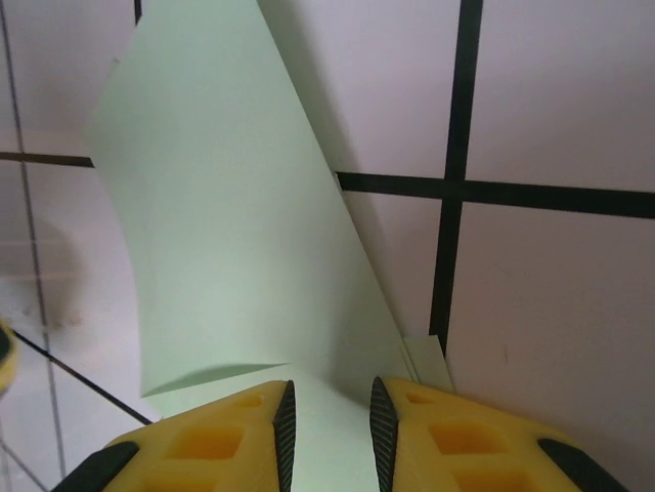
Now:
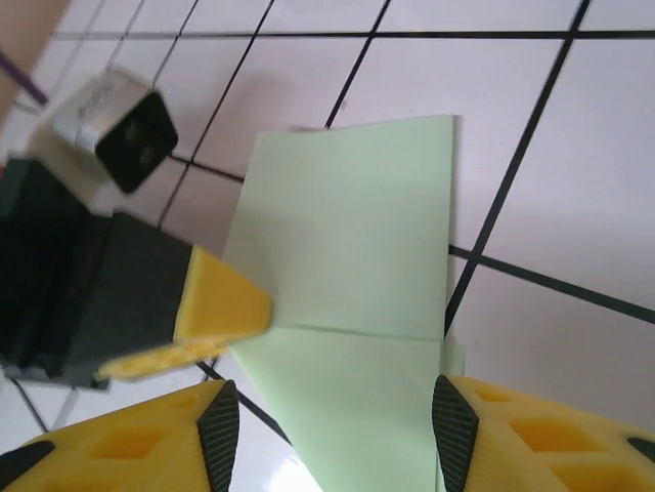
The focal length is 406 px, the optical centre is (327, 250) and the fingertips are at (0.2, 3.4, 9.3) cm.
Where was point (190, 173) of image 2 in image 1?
[29, 173]
